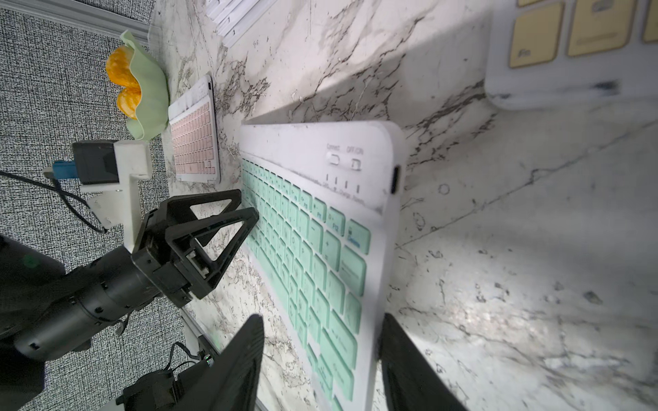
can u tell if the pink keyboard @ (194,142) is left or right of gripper Left.
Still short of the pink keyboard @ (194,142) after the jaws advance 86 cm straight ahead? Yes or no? No.
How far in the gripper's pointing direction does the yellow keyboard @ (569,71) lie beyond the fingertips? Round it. 4 cm.
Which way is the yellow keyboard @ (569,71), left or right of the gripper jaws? Right.
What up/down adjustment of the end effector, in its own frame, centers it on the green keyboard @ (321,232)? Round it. Up: 2 cm.
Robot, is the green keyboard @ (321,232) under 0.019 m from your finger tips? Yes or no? No.
